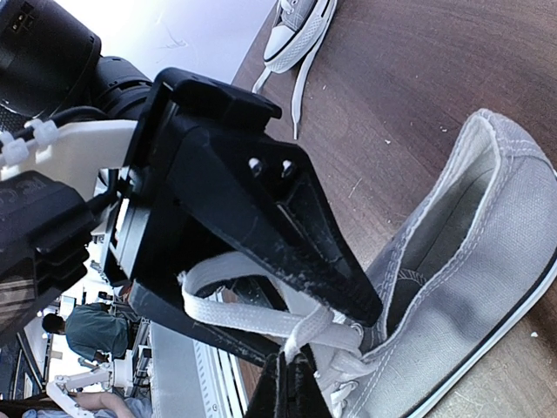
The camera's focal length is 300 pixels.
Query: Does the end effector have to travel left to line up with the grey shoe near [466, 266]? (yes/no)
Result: no
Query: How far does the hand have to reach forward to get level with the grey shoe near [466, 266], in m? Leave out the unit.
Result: 0.024
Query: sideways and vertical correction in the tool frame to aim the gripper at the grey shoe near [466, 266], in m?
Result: 0.075 to the right; 0.023 up
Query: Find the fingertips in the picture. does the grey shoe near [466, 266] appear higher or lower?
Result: higher
